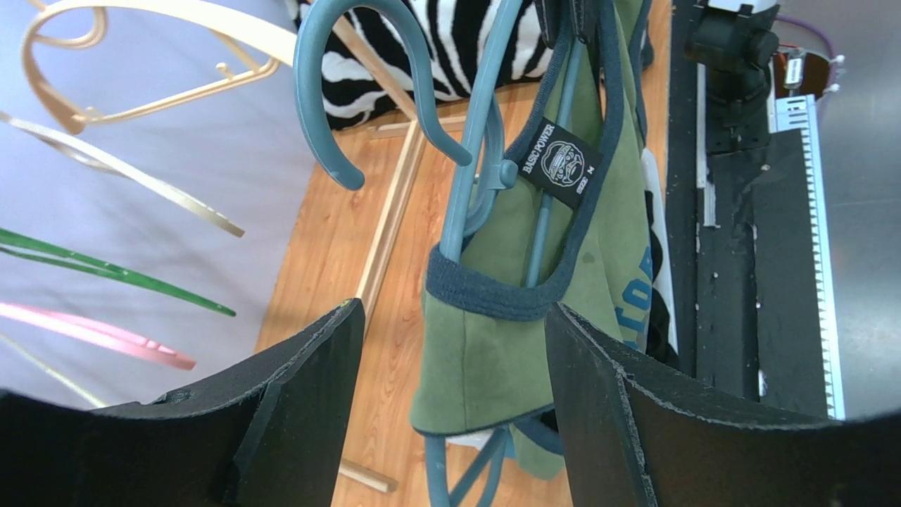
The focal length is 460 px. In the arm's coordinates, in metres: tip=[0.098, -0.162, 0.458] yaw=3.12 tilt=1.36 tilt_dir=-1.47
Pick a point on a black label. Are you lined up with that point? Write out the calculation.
Black label: at (561, 163)
Going straight down, the gripper lands at: (649, 433)
Error right in the picture ≈ 0.021 m, after correcting for the viewing angle (in raw pixels, the point is left of the landing spot)
Error up in the picture ≈ 0.111 m
Picture right, in the arm's axes = (cos(yaw), sin(yaw)) = (cos(3.12), sin(3.12)) = (-1.000, 0.022)
Picture up, in the arm's axes = (-sin(yaw), cos(yaw)) = (-0.022, -1.000)
Move = error right * picture right + error up * picture up = 0.021 * (-1.000, 0.022) + 0.111 * (-0.022, -1.000) = (-0.023, -0.111) m
Target = tip + move = (0.098, -0.162) + (-0.023, -0.111) = (0.075, -0.273) m
Length of the move = sqrt((-0.023)^2 + (-0.111)^2) = 0.113 m
Lined up (within 0.02 m)? 0.113 >= 0.02, so no
